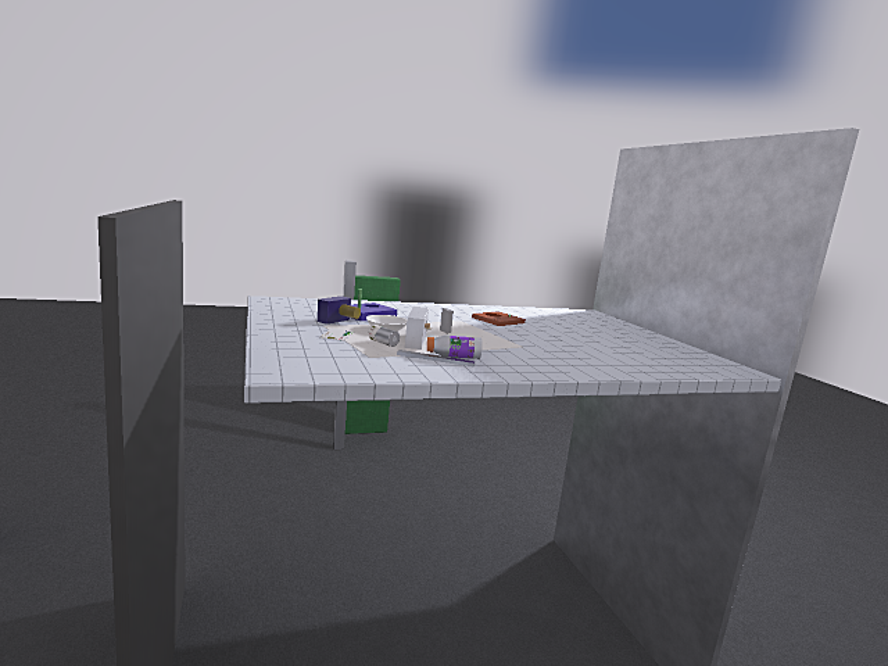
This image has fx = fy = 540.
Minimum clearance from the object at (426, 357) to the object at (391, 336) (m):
0.04 metres
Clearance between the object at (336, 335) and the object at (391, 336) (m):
0.05 metres
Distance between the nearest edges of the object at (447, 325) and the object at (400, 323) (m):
0.08 metres
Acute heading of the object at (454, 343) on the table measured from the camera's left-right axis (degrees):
4°
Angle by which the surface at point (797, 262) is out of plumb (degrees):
0°
